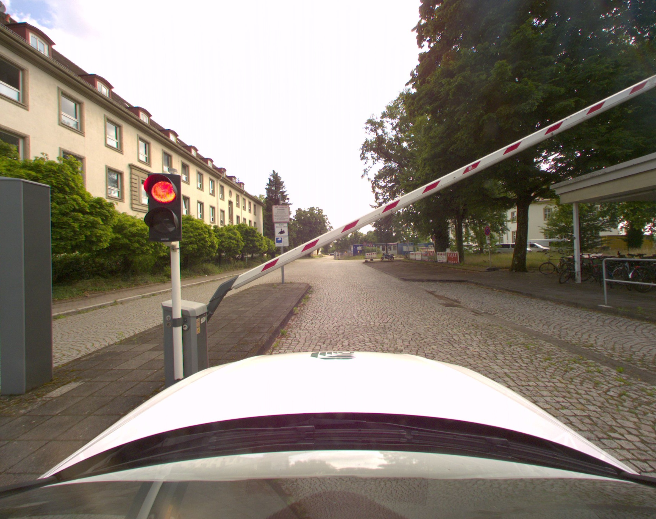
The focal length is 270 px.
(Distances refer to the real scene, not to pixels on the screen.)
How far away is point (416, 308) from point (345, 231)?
17.5 feet

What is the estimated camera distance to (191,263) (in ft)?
75.3

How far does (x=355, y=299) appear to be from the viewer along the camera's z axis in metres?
9.11

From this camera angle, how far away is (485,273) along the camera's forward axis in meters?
15.0

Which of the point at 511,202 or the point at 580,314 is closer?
the point at 580,314

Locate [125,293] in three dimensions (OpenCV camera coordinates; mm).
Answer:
(-9145, 1508, 12150)

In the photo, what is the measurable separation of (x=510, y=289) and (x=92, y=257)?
18.8m

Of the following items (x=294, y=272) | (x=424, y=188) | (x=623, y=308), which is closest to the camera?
(x=623, y=308)

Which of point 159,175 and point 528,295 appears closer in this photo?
point 159,175

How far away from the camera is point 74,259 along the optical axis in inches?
579

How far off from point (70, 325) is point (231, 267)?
64.9 feet

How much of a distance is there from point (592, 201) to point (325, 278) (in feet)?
40.7

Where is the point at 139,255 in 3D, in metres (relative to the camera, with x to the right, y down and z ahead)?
(-9.84, -0.22, 13.91)

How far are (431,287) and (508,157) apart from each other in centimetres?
1012

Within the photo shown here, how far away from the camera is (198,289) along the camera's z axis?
13222 mm

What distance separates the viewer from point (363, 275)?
18.7m

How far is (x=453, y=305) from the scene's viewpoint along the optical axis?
8182 millimetres

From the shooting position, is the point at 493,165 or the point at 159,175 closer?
the point at 159,175

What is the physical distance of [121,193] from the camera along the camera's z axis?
19.4 meters

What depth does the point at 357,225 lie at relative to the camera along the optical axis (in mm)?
3053

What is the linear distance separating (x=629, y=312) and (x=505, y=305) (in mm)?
2410

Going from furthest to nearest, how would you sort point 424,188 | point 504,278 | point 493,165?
point 424,188
point 504,278
point 493,165

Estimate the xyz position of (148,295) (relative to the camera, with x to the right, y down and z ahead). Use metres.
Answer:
(-8.16, 1.58, 12.17)
